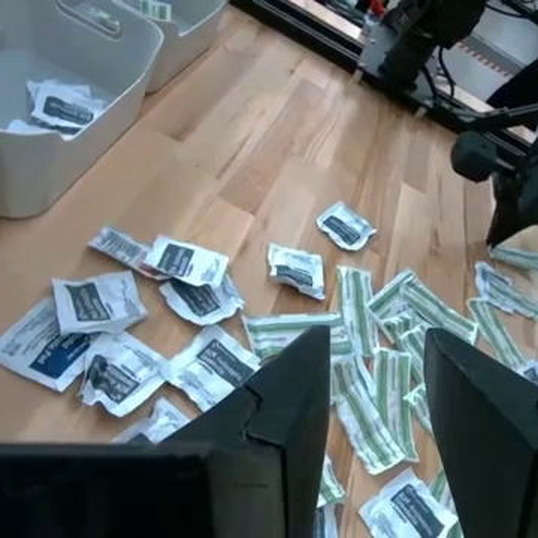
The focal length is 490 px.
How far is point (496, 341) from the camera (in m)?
0.471
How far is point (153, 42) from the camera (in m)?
0.402
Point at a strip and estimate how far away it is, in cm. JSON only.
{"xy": [390, 363], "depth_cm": 38.9}
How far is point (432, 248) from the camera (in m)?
0.521
